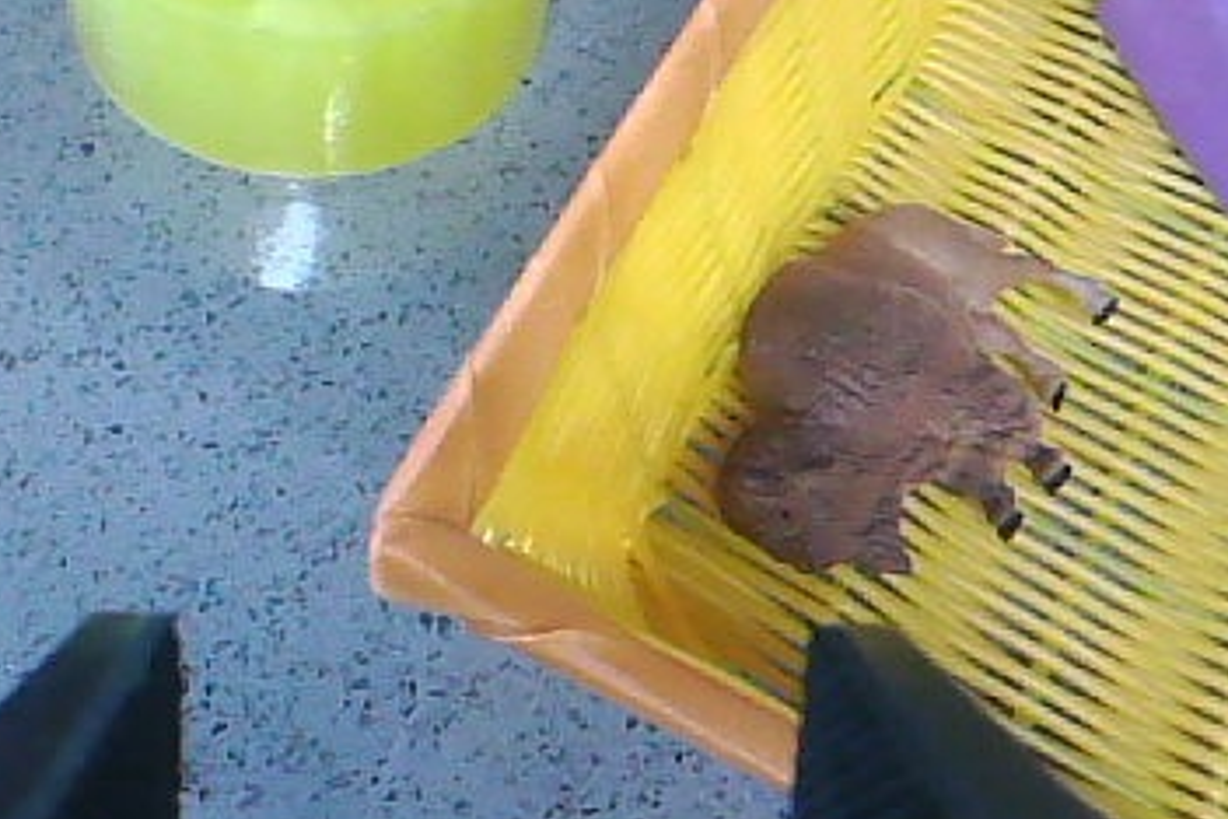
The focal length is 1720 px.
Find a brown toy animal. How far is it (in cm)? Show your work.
Location: (872, 351)
Opposite edges: (744, 355), (1041, 435)
Apparent size = √((1041 − 744)² + (435 − 355)²) = 308 px
Real size ≈ 5.4 cm
Distance = focal length × real size / apparent size = 1720 × 5.4 / 308 = 30.2 cm
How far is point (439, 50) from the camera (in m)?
0.346
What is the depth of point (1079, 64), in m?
0.388
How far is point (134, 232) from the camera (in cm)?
35.8
